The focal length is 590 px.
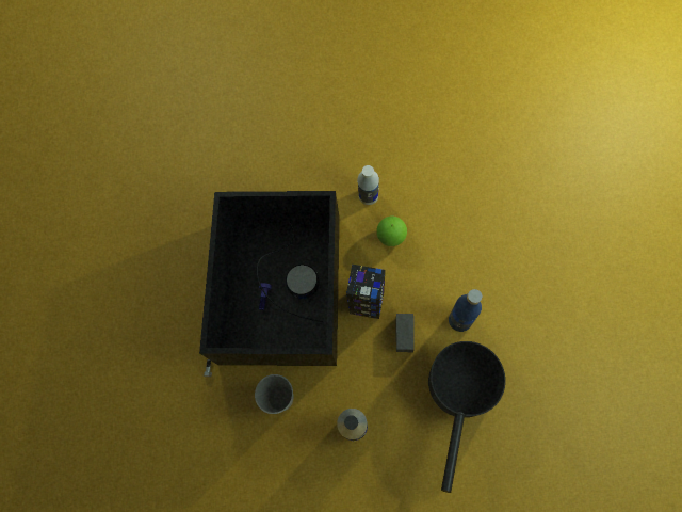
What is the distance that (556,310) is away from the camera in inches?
58.63

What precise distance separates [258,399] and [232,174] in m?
0.646

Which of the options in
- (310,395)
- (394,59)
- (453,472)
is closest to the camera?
(453,472)

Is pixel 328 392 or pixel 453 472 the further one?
pixel 328 392

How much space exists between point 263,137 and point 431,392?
847 mm

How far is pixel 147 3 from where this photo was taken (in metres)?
1.882

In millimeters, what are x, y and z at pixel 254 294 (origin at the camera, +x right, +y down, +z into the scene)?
(-227, 102, 1543)

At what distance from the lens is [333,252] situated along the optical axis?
139.2cm

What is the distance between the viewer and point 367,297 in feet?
4.350

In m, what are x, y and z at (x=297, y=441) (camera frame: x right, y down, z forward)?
(-0.104, 0.444, 1.420)

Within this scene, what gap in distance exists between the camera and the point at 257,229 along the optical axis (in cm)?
160.2

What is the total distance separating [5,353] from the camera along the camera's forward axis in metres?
1.530

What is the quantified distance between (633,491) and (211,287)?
1.074 meters

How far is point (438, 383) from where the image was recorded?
1.443 m

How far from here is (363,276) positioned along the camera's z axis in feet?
4.401

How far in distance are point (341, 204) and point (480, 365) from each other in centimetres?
55.8

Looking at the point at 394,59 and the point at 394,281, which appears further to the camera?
the point at 394,59
